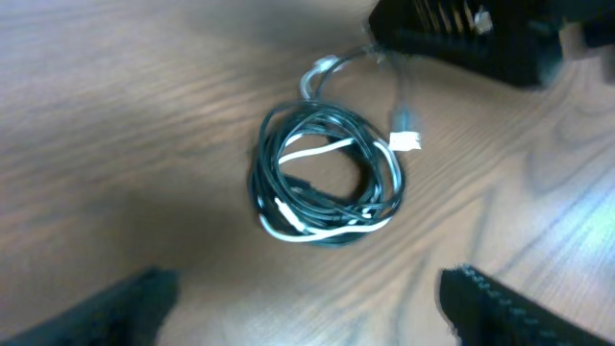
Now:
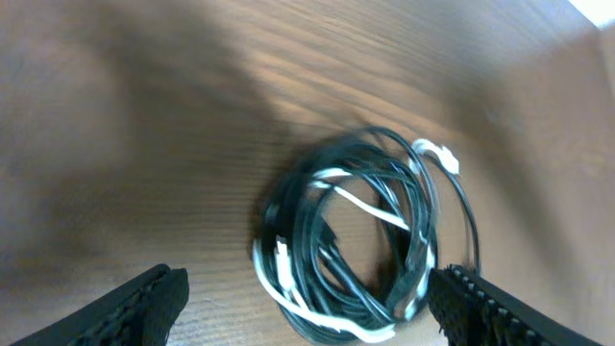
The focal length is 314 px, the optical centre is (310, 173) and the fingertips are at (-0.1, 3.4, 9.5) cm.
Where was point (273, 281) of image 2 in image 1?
[292, 231]
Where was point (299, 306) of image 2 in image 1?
[316, 233]
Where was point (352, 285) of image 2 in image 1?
[338, 209]
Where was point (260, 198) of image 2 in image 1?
[247, 194]
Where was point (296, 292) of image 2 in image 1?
[309, 228]
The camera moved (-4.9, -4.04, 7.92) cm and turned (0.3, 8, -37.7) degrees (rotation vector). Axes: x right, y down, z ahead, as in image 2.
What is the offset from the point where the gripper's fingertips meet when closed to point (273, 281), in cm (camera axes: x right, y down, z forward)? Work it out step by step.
In image 1: (292, 231)
Lens distortion: small
With the camera's turn undone = (292, 231) rotated by (-0.3, -8, 37.7) degrees = (217, 196)
Shift in y = 196 - 281 = -85 px
Pixels from centre = 196 - 173 = 23 px
Depth = (focal length * move down - pixels from centre * move ahead) / shift = (314 * (-4.04) - 23 * 7.92) / (-85) = (-1268.56 - 182.16) / (-85) = -1450.72 / (-85) = 17.1 cm
Right of the camera = (x - centre x) * depth / focal length = (273 - 310) * 17.1 / 314 = -2.0 cm
Down from the camera = (y - centre y) * depth / focal length = (281 - 173) * 17.1 / 314 = 5.9 cm
Offset = (right, down, depth) - fingertips = (-2.0, 5.9, 17.1) - (-0.1, 3.4, 9.5) = (-1.9, 2.5, 7.6) cm
Would the fingertips close on that exact spot? no
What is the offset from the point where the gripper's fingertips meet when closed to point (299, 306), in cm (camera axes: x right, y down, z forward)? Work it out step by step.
In image 1: (316, 233)
Lens distortion: small
With the camera's turn undone = (316, 233) rotated by (-0.3, -8, 37.7) degrees = (236, 212)
Shift in y = 212 - 306 = -94 px
Pixels from centre = 212 - 173 = 39 px
Depth = (focal length * move down - pixels from centre * move ahead) / shift = (314 * (-4.04) - 39 * 7.92) / (-94) = (-1268.56 - 308.88) / (-94) = -1577.44 / (-94) = 16.8 cm
Right of the camera = (x - centre x) * depth / focal length = (299 - 310) * 16.8 / 314 = -0.6 cm
Down from the camera = (y - centre y) * depth / focal length = (306 - 173) * 16.8 / 314 = 7.1 cm
Offset = (right, down, depth) - fingertips = (-0.6, 7.1, 16.8) - (-0.1, 3.4, 9.5) = (-0.5, 3.7, 7.3) cm
Would the fingertips close on that exact spot? no
